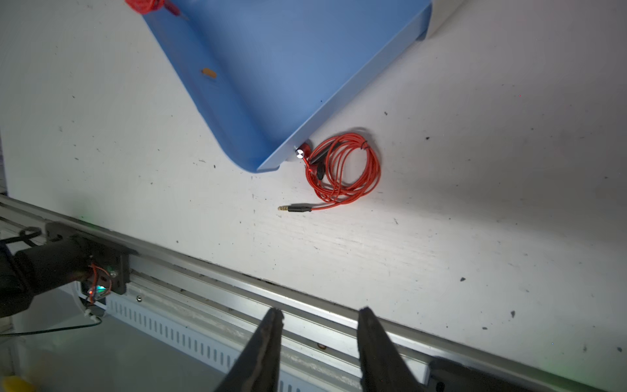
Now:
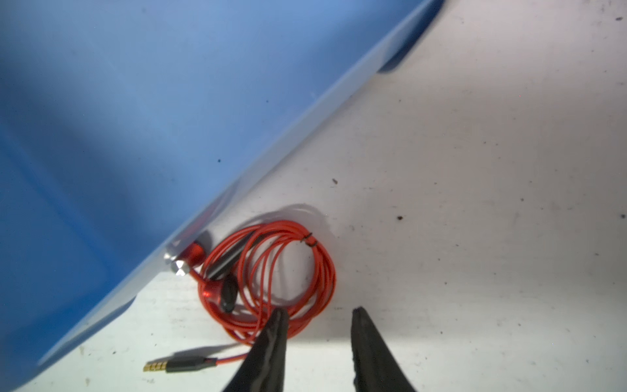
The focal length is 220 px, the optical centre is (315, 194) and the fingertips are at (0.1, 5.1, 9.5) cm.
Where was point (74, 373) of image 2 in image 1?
[249, 206]
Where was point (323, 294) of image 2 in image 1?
[371, 182]
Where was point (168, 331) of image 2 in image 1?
[289, 192]
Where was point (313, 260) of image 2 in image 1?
[367, 161]
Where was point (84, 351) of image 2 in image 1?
[254, 196]
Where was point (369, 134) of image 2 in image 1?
[410, 82]
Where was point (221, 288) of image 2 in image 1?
[317, 167]
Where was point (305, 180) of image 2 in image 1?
[367, 112]
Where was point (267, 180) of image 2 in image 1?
[344, 112]
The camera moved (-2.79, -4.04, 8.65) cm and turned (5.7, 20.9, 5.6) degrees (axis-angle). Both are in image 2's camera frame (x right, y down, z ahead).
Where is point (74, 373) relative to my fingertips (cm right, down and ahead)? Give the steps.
Same point in image 1: (249, 206)
Lens distortion: small, but non-square pixels can throw off triangulation
Depth ≈ 11.3 cm
Right of the camera ≈ -12.4 cm
Down from the camera ≈ 8.5 cm
From the fingertips = (right, down, depth) - fingertips = (-12.4, 8.5, 11.3) - (0.1, 5.1, 9.5) = (-12.5, 3.4, 1.8) cm
Between the fingers? no
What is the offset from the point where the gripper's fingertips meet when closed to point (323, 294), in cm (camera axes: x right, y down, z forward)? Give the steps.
Same point in image 1: (371, 182)
Lens distortion: small
With the camera's turn undone = (371, 182) rotated by (-5.7, -20.9, -5.6) degrees = (289, 203)
Shift in y = 203 - 294 = -91 px
Pixels from centre = 203 - 194 = 9 px
Depth = (focal length · move down - pixels from centre · move ahead) / shift = (220 · (-4.04) - 9 · 8.65) / (-91) = (-888.8 - 77.85) / (-91) = -966.65 / (-91) = 10.6 cm
Right of the camera ≈ 0.4 cm
Down from the camera ≈ 4.5 cm
From the fingertips = (right, down, depth) - fingertips = (0.4, 4.5, 10.6) - (0.1, 5.1, 9.5) = (0.3, -0.6, 1.1) cm
Between the fingers? maybe
